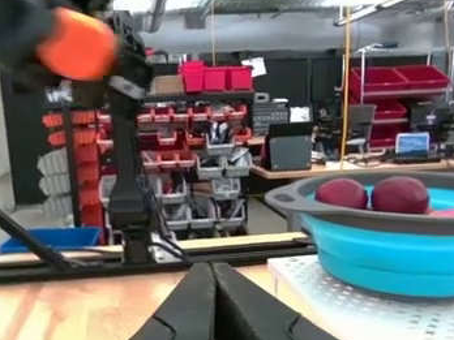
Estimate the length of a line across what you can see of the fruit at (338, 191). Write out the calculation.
Physical span ≈ 4.2 cm
Opposite edges: (319, 188), (366, 196)
Apparent span = √((366 − 319)² + (196 − 188)²) = 48 px
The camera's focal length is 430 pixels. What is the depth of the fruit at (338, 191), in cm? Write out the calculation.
Depth = focal length × physical span ÷ apparent span = 430 × 4.2 ÷ 48 = 37.6 cm
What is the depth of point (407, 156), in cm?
265.8
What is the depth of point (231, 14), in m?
4.98
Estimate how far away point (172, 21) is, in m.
4.94
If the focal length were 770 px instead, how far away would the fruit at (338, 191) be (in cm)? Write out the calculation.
Depth = focal length × physical span ÷ apparent span = 770 × 4.2 ÷ 48 = 67.4 cm
